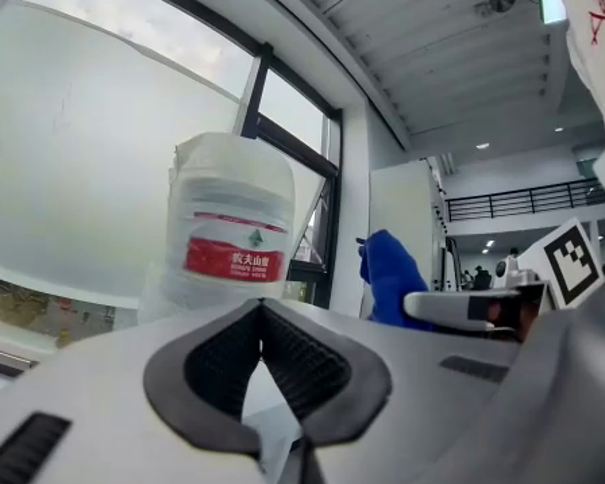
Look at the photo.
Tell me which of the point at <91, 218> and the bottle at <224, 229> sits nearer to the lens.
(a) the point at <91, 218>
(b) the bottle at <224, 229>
(b)
